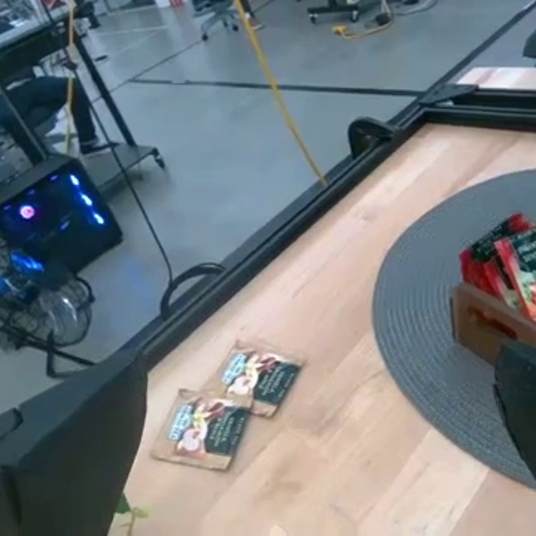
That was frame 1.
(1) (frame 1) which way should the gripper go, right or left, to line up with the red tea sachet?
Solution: right
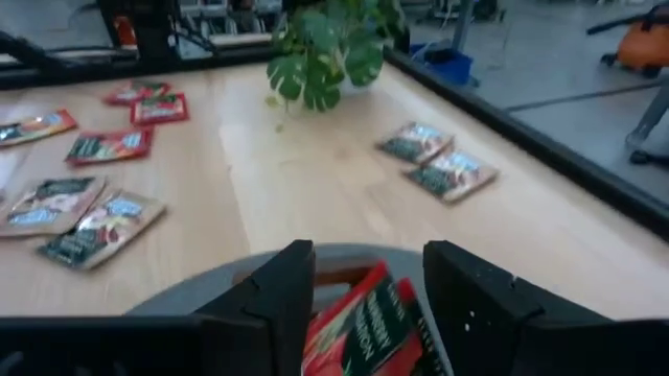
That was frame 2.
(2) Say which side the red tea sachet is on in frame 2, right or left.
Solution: left
